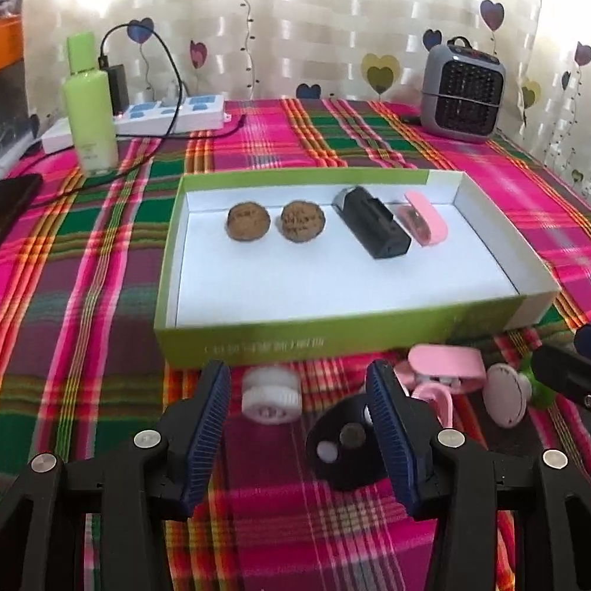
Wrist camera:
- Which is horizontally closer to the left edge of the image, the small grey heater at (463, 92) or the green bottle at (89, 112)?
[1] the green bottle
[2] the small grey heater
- [1] the green bottle
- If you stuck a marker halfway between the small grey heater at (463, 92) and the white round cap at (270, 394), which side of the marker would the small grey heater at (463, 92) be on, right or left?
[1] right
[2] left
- [1] right
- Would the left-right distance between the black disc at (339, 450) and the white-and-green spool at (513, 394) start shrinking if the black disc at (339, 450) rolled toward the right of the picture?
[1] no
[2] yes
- [2] yes
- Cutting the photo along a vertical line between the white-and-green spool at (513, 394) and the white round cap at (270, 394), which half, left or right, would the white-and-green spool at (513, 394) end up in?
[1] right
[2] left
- [1] right
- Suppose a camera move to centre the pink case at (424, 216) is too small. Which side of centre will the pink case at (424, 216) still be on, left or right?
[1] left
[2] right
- [2] right
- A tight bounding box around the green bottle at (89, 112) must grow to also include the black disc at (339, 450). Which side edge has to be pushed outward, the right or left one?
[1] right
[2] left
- [1] right
